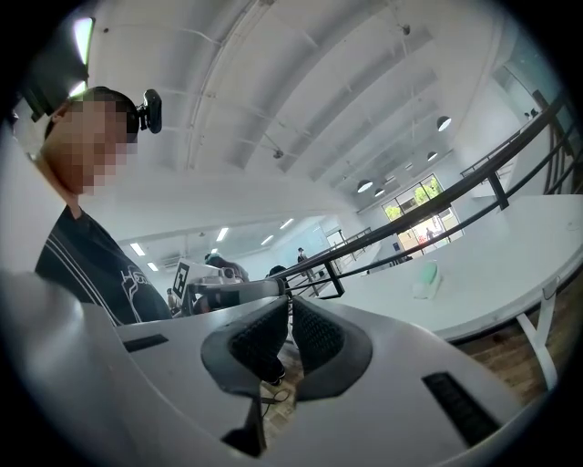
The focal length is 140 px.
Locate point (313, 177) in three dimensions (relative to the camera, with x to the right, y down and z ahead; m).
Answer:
(0.895, -2.153, 5.208)

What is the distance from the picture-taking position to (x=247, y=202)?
3161 mm

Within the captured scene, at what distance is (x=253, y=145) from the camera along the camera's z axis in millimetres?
2649

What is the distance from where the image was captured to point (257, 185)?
3.45 m

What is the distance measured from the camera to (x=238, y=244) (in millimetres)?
6389

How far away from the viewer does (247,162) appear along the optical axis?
2.95m

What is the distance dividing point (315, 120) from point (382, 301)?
386.0 centimetres

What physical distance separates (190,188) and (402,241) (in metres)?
9.08

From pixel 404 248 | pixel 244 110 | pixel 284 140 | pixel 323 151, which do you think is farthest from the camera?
pixel 404 248

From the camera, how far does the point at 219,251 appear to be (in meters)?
6.05

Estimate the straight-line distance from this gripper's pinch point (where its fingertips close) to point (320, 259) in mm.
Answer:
1245

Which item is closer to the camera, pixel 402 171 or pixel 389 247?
pixel 402 171

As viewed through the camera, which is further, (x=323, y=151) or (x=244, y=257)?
(x=244, y=257)

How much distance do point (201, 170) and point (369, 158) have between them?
5.83 meters

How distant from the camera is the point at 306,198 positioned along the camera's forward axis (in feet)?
15.52

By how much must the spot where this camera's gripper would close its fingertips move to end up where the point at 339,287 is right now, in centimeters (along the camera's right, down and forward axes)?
(46.1, 47.6, 110.1)

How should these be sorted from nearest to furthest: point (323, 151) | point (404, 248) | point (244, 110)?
point (244, 110)
point (323, 151)
point (404, 248)

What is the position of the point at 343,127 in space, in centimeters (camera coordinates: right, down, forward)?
(152.5, -302.7, 328.6)

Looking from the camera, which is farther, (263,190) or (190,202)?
(263,190)

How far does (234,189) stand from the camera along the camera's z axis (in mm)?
2972

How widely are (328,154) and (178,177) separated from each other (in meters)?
4.39

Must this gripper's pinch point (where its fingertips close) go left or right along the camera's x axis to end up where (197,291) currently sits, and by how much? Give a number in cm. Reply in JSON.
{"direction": "left", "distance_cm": 12.0}

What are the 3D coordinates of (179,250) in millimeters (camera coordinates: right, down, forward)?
(-4966, 833, 5142)

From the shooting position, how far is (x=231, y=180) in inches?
116.57

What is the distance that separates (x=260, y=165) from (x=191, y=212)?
86.28 inches

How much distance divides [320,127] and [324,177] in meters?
2.54

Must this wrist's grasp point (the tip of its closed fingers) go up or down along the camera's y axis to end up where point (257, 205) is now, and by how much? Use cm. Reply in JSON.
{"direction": "up", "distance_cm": 70.1}
